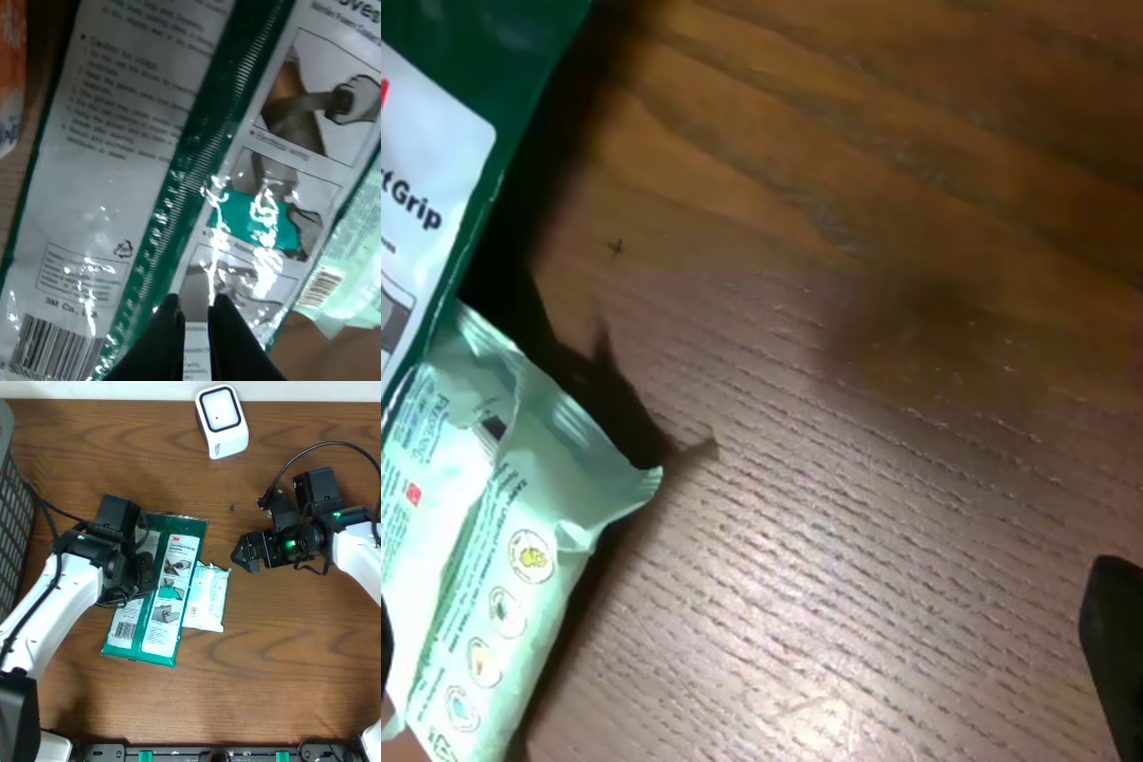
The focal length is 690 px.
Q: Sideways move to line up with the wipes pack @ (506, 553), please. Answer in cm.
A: left 4.9
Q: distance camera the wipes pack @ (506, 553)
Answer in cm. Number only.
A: 15.8
